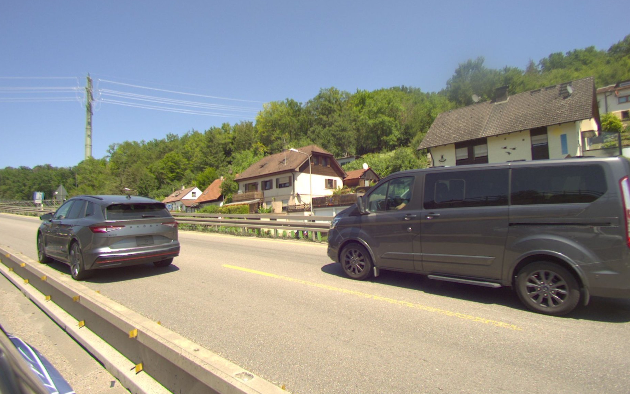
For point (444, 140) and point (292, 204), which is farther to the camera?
point (292, 204)

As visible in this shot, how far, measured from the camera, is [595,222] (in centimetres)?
404

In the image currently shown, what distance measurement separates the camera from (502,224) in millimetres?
4615

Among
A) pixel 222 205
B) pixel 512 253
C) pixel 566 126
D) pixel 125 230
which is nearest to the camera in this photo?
pixel 512 253

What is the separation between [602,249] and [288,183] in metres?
38.3

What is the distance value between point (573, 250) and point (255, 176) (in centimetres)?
4332

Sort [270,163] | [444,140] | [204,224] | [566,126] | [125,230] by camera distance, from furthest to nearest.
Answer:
1. [270,163]
2. [444,140]
3. [566,126]
4. [204,224]
5. [125,230]

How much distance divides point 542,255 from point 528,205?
631mm

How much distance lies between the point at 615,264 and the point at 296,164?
3833 centimetres

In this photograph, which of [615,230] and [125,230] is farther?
[125,230]

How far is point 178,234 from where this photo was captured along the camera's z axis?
17.7 feet

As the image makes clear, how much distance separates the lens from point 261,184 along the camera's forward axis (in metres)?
45.1

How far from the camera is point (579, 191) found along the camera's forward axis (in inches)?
173

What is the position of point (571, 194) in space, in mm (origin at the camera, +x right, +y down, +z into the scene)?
(3162, -27, 4259)

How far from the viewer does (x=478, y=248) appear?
15.9ft

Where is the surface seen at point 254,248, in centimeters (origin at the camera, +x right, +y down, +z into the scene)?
(-190, 155, 1064)

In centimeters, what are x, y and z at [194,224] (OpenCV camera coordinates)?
(-200, 44, 562)

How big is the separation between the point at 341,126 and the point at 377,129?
28.3 ft

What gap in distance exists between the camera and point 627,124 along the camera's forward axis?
44034mm

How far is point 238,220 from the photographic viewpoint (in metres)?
14.3

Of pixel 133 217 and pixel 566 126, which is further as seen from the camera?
pixel 566 126

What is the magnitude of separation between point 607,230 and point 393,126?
74508 mm

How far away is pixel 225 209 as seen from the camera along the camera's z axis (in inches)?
1766
